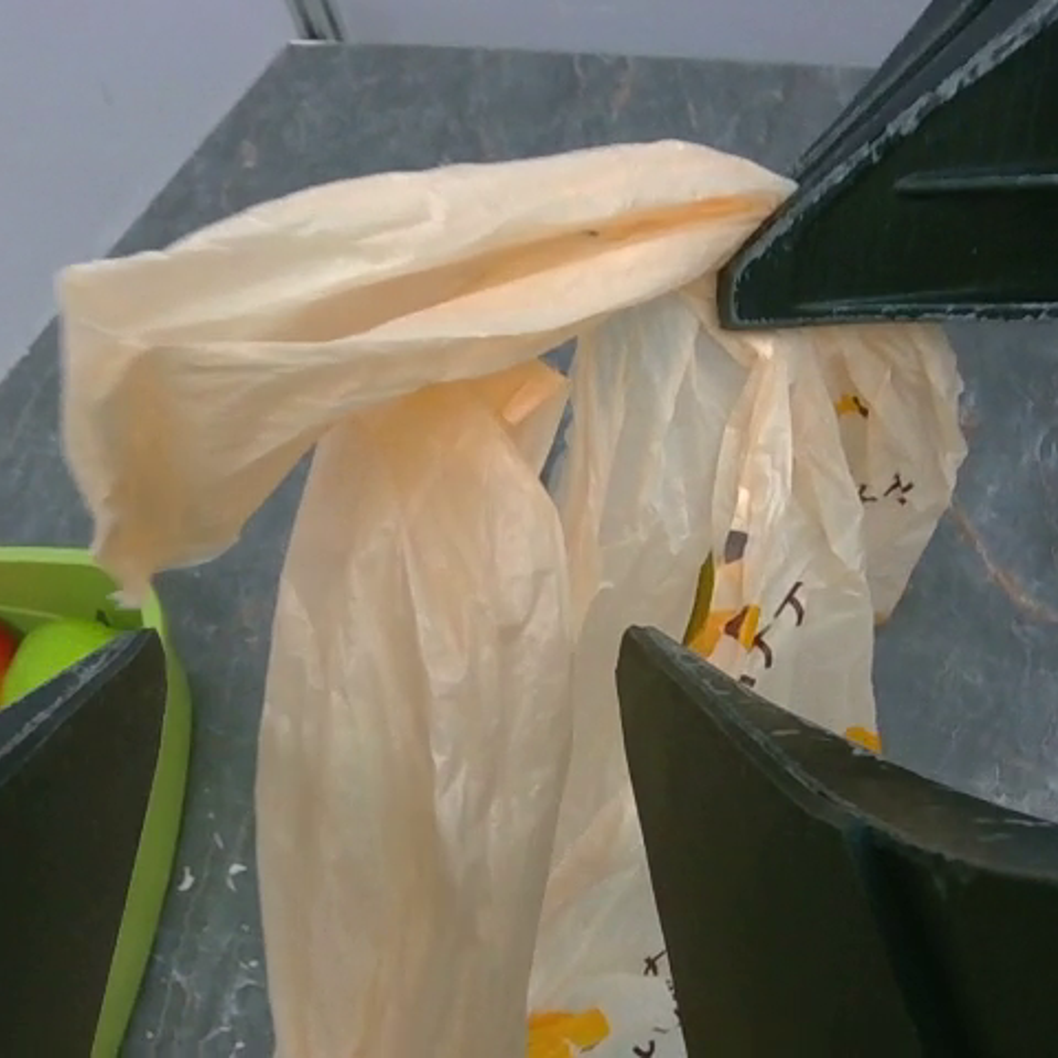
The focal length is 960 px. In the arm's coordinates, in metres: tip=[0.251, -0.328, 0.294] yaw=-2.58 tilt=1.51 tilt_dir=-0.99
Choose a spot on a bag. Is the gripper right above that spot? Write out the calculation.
Bag: pixel (338, 329)
Where the gripper would land: (399, 662)
Offset right in the image: about 0.007 m, ignoring height (the point only appears left of the landing spot because of the viewpoint)
Offset up in the image: about 0.028 m
Image right, in the arm's axes = (cos(yaw), sin(yaw)) = (cos(-2.58), sin(-2.58)) = (-0.846, -0.533)
Image up, in the arm's axes = (-sin(yaw), cos(yaw)) = (0.533, -0.846)
Move = offset right * image right + offset up * image up = 0.007 * (-0.846, -0.533) + 0.028 * (0.533, -0.846) = (0.009, -0.027) m
New position = tip + move = (0.251, -0.328) + (0.009, -0.027) = (0.260, -0.355) m
Length of the move = sqrt(0.009^2 + (-0.027)^2) = 0.028 m
Lined up (within 0.02 m)? 0.028 >= 0.02, so no
